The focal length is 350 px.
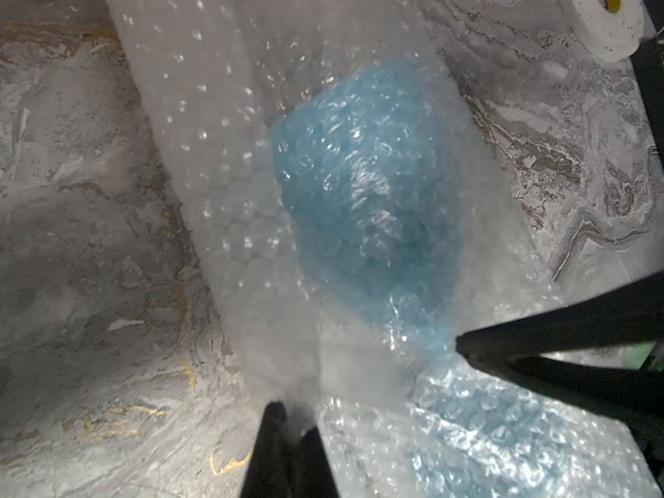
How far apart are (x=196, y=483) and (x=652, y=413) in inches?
6.65

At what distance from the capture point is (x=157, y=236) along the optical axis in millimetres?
158

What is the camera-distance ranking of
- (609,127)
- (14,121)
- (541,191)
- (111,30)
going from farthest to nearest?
(609,127)
(541,191)
(111,30)
(14,121)

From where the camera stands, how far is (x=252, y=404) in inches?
6.76

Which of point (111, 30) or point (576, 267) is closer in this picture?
point (111, 30)

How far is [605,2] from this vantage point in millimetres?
379

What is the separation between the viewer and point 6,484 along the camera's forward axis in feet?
0.411

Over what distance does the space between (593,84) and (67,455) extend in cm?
46.9

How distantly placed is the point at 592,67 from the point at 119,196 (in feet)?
1.384

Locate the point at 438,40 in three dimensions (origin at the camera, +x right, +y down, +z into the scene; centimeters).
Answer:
(7.6, -14.3, 26.0)

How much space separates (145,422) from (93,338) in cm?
4.2

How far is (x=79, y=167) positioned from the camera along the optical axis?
14.5 cm

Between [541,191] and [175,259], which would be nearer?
[175,259]

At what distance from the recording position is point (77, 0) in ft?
0.488

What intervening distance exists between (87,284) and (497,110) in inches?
11.58

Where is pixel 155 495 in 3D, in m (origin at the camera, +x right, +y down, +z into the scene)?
(-0.077, 0.100, 0.149)

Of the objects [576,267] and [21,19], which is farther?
[576,267]

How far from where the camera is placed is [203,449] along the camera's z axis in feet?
0.525

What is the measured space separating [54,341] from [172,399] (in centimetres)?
5.4

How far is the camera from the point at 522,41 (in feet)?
1.007

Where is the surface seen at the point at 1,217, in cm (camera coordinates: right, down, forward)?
(-13.6, -1.2, 13.0)

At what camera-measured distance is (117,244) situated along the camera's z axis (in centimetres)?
14.9

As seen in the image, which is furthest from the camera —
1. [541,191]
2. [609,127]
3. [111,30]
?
[609,127]
